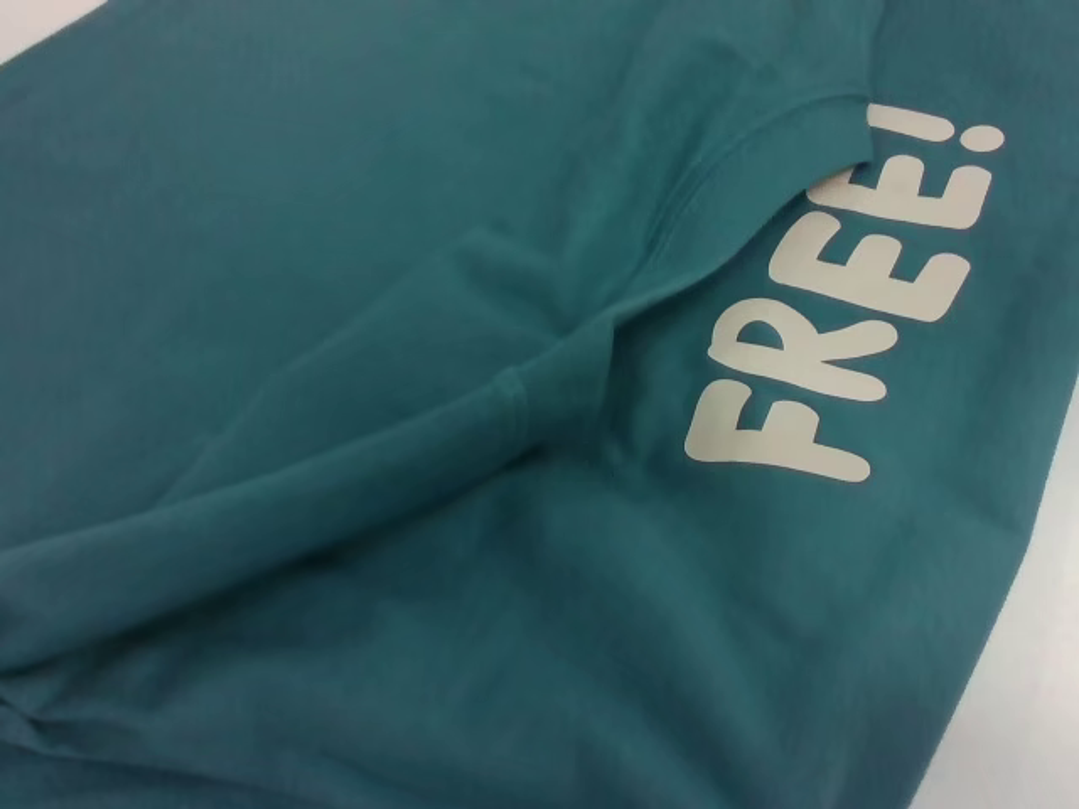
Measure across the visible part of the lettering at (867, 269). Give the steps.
Real size: about 5.1 cm
Opposite edges: (782, 241), (953, 297)
Size in pixels = sqrt((953 - 782)^2 + (297 - 241)^2) = 180 px
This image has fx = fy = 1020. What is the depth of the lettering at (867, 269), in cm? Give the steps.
Distance = focal length * real size / size in pixels = 1020 * 5.1 / 180 = 28.9 cm
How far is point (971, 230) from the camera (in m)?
0.307
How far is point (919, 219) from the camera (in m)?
0.311
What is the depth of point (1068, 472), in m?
0.255
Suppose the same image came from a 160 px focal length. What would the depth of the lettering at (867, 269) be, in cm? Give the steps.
Distance = focal length * real size / size in pixels = 160 * 5.1 / 180 = 4.5 cm
